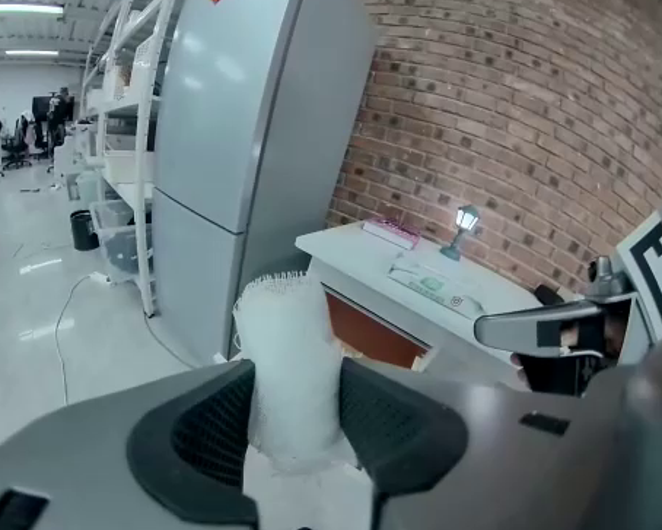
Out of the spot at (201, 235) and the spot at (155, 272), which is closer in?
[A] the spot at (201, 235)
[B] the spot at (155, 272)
[A] the spot at (201, 235)
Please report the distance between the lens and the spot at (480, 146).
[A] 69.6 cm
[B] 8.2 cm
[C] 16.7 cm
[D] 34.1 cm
[A] 69.6 cm
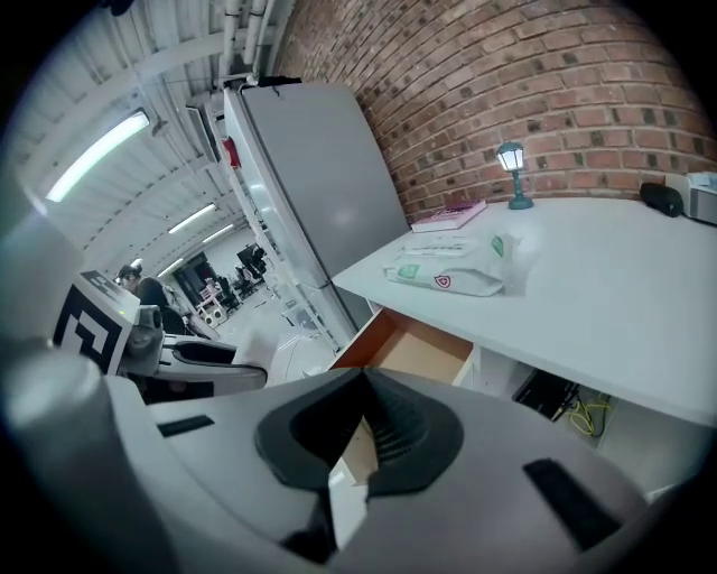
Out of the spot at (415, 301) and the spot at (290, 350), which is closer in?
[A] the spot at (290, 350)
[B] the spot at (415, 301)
[B] the spot at (415, 301)
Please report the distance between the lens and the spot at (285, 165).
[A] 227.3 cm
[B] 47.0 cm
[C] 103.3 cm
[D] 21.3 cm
[B] 47.0 cm
